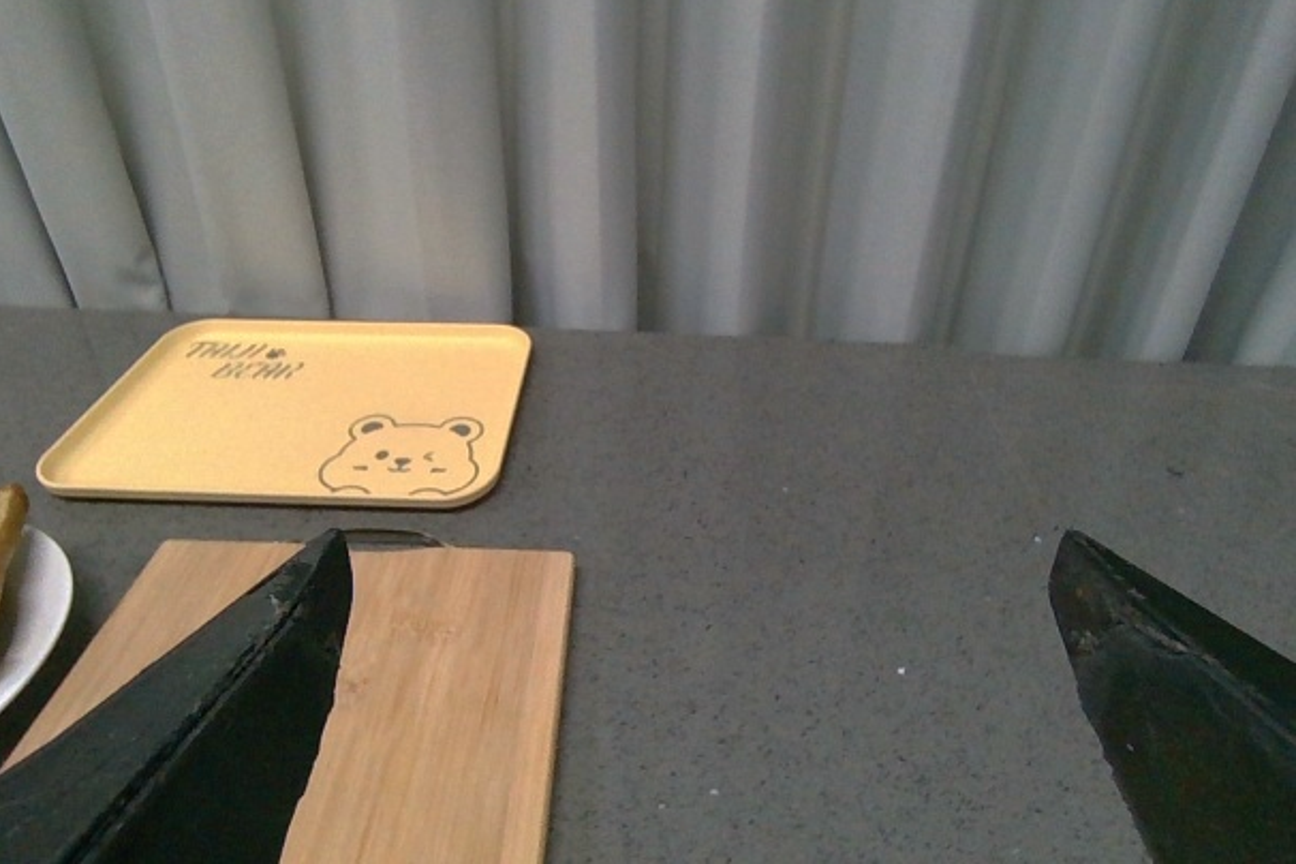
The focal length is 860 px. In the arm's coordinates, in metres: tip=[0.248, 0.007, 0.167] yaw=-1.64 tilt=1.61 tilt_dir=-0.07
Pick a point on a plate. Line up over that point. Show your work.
Plate: at (24, 640)
Going straight down, the gripper lands: below the image
Gap right in the image: about -0.305 m
Gap up in the image: about 0.226 m
Image right, in the arm's axes = (cos(yaw), sin(yaw)) = (cos(-1.64), sin(-1.64)) = (-0.069, -0.998)
Image up, in the arm's axes = (-sin(yaw), cos(yaw)) = (0.998, -0.069)
Move = gap right * image right + gap up * image up = -0.305 * (-0.069, -0.998) + 0.226 * (0.998, -0.069) = (0.247, 0.289) m
New position = tip + move = (0.248, 0.007) + (0.247, 0.289) = (0.495, 0.296) m
Length of the move = sqrt(0.247^2 + 0.289^2) = 0.380 m
Lined up to begin with (within 0.02 m)? 0.380 >= 0.02, so no
